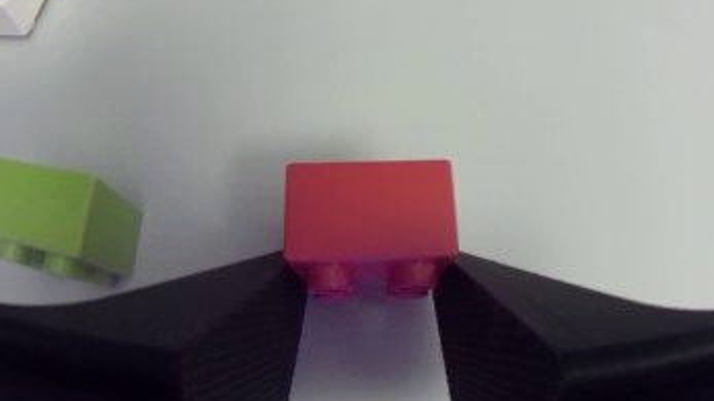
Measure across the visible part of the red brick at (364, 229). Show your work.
Physical size ≈ 3.4 cm
Opposite edges: (284, 232), (455, 227)
Apparent size = sqrt((455 - 284)^2 + (232 - 227)^2) = 171 px
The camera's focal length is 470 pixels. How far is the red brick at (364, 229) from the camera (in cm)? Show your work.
Depth = focal length * physical size / apparent size = 470 * 3.4 / 171 = 9.3 cm
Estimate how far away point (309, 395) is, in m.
0.104
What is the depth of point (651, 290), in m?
0.124
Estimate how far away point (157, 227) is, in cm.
11.7
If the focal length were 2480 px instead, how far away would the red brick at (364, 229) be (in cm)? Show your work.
Depth = focal length * physical size / apparent size = 2480 * 3.4 / 171 = 49.3 cm
